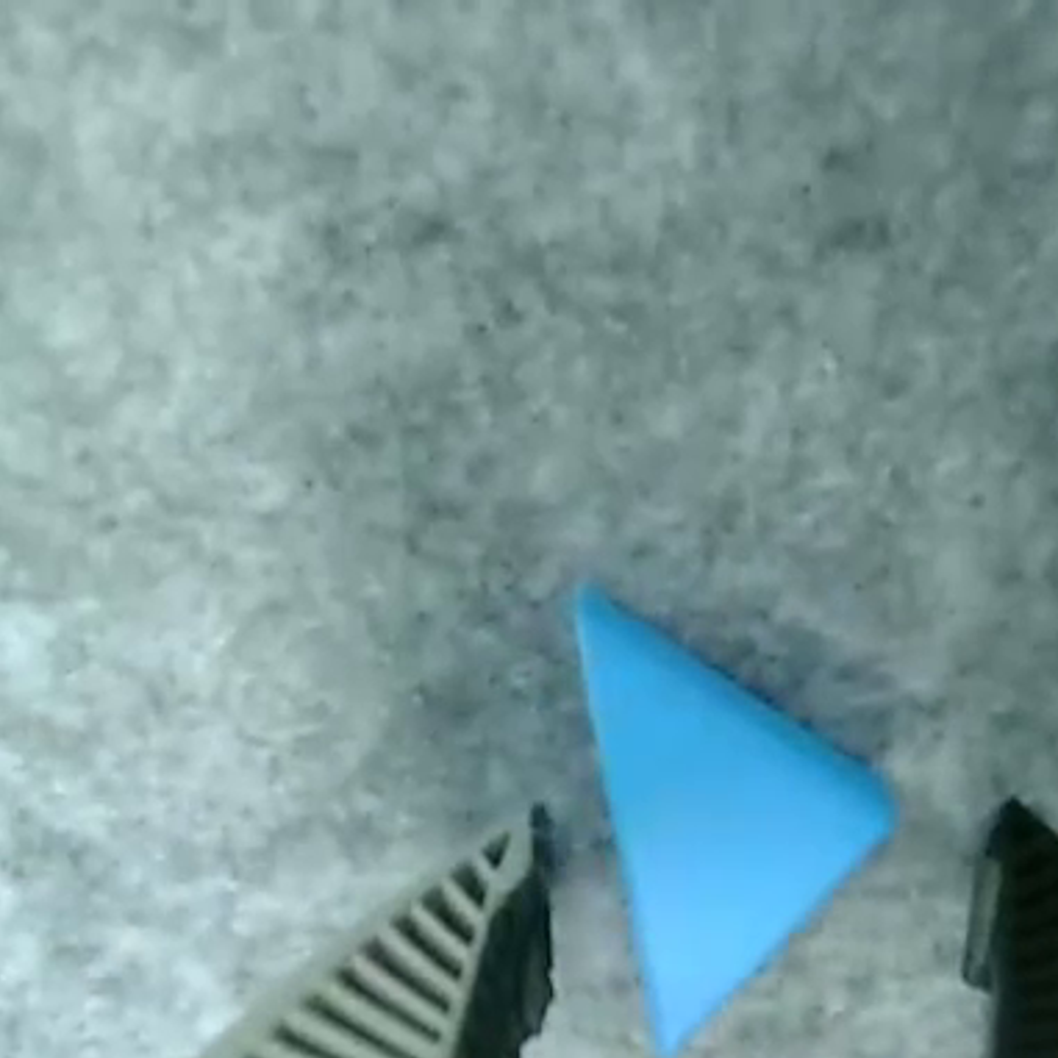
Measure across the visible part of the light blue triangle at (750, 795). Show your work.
Actual size ~ 2.4 cm
Endpoints: (611, 823), (876, 771)
Size in pixels = sqrt((876 - 611)**2 + (823 - 771)**2) = 270 px
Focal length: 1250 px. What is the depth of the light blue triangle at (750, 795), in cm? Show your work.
Distance = focal length * actual size / size in pixels = 1250 * 2.4 / 270 = 11.1 cm
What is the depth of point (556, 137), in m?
0.092
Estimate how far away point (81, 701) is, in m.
0.110
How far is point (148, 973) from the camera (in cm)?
12.2
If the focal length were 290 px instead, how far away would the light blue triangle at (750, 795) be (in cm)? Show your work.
Distance = focal length * actual size / size in pixels = 290 * 2.4 / 270 = 2.6 cm
